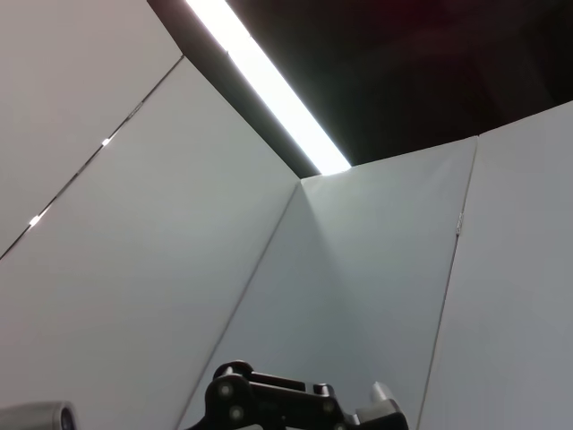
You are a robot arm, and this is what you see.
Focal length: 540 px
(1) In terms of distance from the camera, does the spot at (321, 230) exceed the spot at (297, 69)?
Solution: nope
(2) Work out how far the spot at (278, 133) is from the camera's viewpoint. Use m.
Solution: 3.003
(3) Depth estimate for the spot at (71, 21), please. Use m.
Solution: 0.867
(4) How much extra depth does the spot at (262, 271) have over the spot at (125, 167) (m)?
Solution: 0.141
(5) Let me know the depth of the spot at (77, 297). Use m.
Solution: 0.794
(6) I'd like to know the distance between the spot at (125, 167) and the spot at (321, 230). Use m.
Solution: 0.370
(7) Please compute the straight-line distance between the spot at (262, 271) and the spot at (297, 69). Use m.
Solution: 2.031
